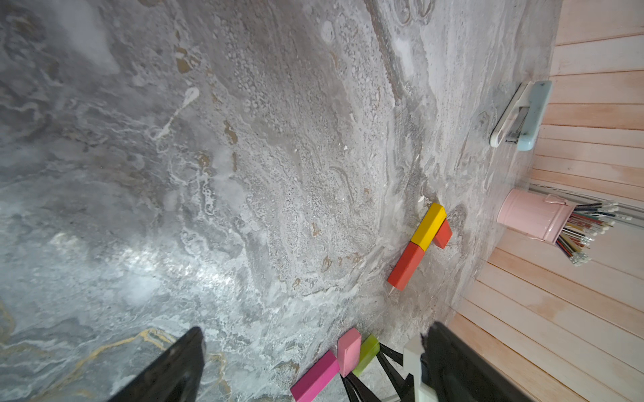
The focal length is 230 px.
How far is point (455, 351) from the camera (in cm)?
7.8
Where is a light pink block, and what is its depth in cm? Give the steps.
Location: (350, 339)
Endpoints: (348, 373), (349, 329)
Apparent span = sqrt((349 - 348)**2 + (373 - 329)**2) = 44 px
Actual span ~ 5.6 cm
Distance = focal length * actual span / apparent span = 230 * 5.6 / 44 = 29.3 cm
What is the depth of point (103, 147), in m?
0.093
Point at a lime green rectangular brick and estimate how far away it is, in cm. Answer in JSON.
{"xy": [370, 348], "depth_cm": 32.3}
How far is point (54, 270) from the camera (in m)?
0.098
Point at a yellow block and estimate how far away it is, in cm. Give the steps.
Location: (434, 216)
Endpoints: (418, 245), (441, 205)
Apparent span = sqrt((441 - 418)**2 + (245 - 205)**2) = 46 px
Actual span ~ 5.9 cm
Distance = focal length * actual span / apparent span = 230 * 5.9 / 46 = 29.5 cm
